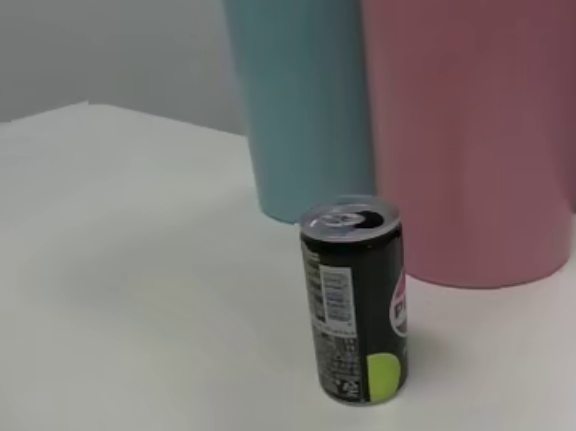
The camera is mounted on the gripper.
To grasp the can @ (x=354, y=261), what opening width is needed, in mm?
Something like 49 mm.
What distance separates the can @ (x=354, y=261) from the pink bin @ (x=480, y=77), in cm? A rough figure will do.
It's about 15 cm.
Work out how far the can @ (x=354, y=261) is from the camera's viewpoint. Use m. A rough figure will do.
0.30 m, roughly.
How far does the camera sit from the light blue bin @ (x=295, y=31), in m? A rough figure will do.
The camera is 0.47 m from the light blue bin @ (x=295, y=31).
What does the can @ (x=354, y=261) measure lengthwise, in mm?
Around 113 mm long.
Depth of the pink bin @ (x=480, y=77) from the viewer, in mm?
It's roughly 371 mm from the lens.
